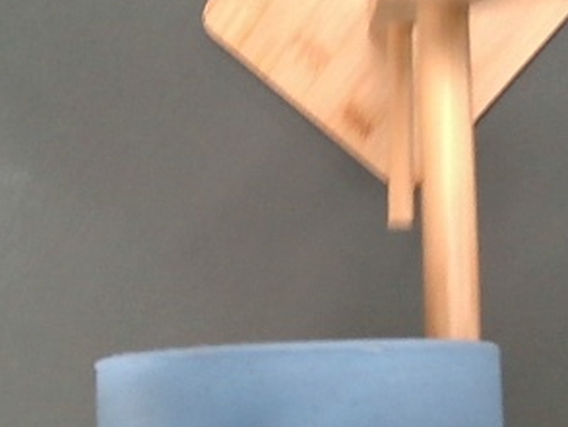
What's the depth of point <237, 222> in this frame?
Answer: 47.6cm
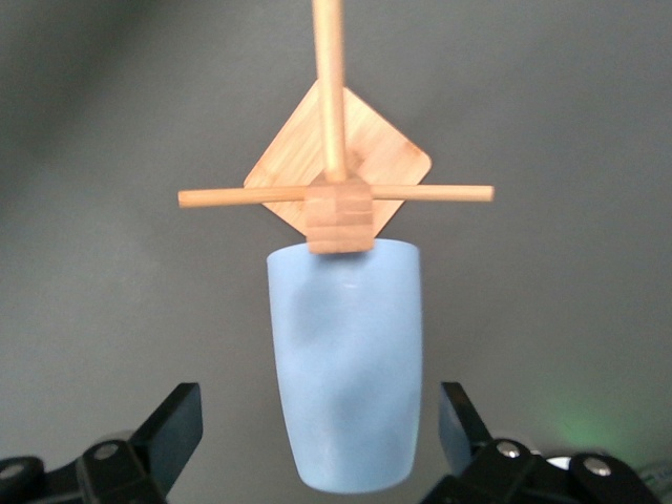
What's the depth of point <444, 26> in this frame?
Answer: 44.9cm
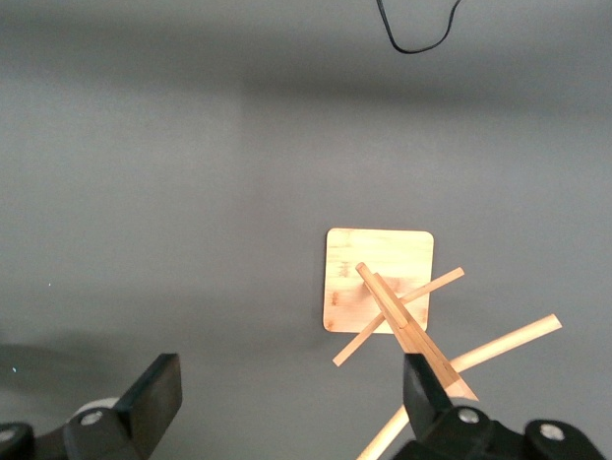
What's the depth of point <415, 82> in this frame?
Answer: 56.7cm
